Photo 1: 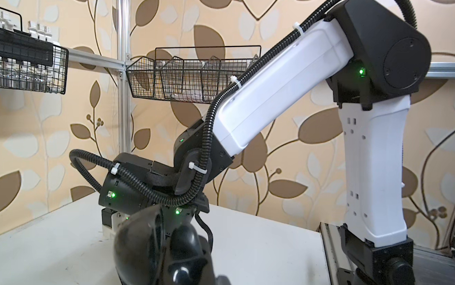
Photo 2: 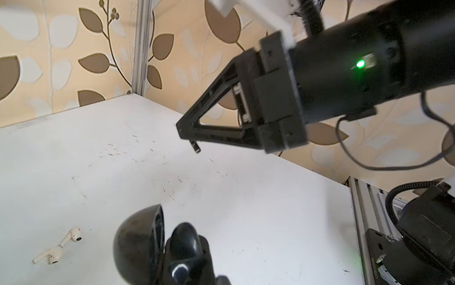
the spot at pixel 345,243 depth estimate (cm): 44
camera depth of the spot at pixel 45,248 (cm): 25
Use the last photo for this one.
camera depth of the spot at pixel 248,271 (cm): 32
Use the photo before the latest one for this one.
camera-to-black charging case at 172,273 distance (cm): 8
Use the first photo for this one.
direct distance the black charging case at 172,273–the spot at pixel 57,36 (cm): 75
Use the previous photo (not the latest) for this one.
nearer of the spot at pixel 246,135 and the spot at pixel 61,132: spot at pixel 246,135
